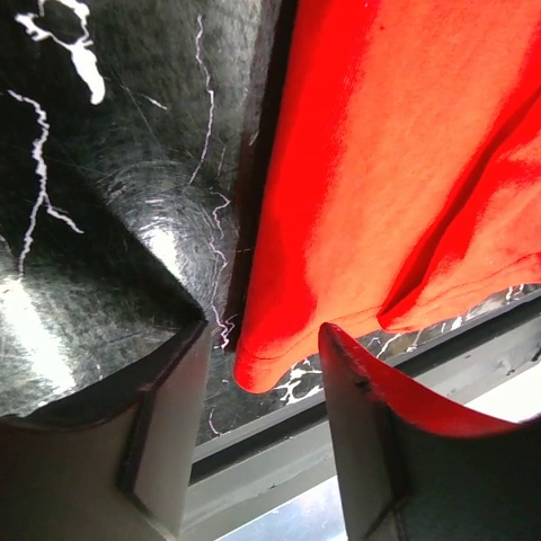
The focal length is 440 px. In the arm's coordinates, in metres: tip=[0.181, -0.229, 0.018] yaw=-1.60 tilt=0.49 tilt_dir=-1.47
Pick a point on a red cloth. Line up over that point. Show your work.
Red cloth: at (449, 157)
Where the gripper would land: (260, 331)
Gap right in the image ≈ 0.066 m
Gap up in the image ≈ 0.049 m
Image right, in the arm's axes = (cos(yaw), sin(yaw)) = (cos(-1.60), sin(-1.60)) = (-0.029, -1.000)
Image up, in the arm's axes = (-sin(yaw), cos(yaw)) = (1.000, -0.029)
Move = gap right × image right + gap up × image up = 0.066 × (-0.029, -1.000) + 0.049 × (1.000, -0.029) = (0.047, -0.067) m
New position = tip + move = (0.181, -0.229) + (0.047, -0.067) = (0.228, -0.296) m
Length of the move = √(0.047² + (-0.067)²) = 0.082 m
Lined up before the move (within 0.02 m)? 0.082 ≥ 0.02, so no
